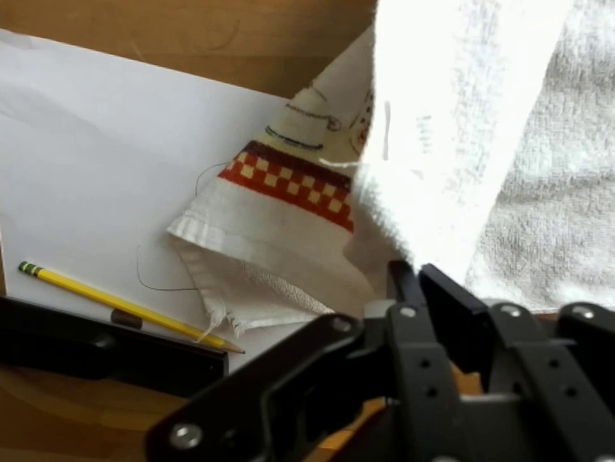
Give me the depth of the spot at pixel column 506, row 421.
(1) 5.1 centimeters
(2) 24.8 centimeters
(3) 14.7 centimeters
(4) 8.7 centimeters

(4) 8.7 centimeters

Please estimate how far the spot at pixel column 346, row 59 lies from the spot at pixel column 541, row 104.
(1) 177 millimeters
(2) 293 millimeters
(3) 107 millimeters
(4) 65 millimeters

(3) 107 millimeters

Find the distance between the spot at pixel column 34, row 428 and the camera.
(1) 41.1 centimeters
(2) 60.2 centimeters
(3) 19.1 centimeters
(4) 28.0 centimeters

(1) 41.1 centimeters

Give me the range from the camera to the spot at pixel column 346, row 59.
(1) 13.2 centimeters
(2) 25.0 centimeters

(2) 25.0 centimeters

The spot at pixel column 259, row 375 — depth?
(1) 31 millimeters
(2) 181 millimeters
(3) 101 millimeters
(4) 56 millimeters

(3) 101 millimeters

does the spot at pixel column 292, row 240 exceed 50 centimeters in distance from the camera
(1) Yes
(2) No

(2) No

